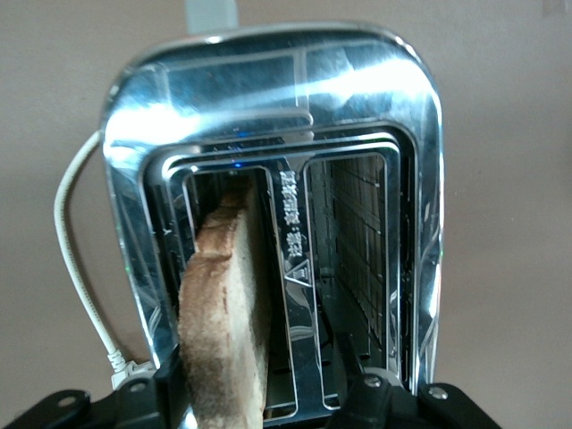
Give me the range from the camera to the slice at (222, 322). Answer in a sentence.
The slice at (222, 322) has a depth from the camera of 0.123m.

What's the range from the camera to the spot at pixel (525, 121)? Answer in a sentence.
From the lens, the spot at pixel (525, 121) is about 0.346m away.

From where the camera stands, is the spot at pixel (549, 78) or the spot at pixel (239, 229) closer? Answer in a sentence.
Between the spot at pixel (239, 229) and the spot at pixel (549, 78), the nearer to the camera turns out to be the spot at pixel (239, 229).

